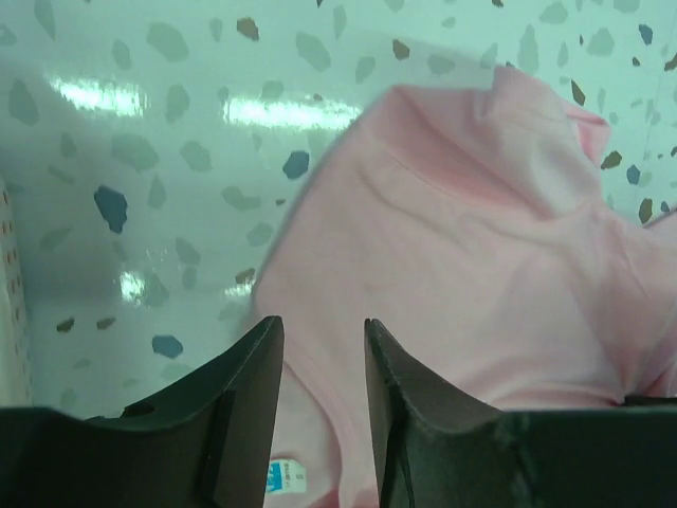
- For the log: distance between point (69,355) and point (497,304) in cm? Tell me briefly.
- Somewhere around 24.8 centimetres.
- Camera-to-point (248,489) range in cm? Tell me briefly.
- Depth: 9.1 centimetres.
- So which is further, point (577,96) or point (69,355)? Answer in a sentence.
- My answer is point (577,96).
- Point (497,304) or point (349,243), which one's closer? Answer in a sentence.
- That would be point (349,243).
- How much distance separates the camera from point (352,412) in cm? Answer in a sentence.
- The depth is 25.7 centimetres.
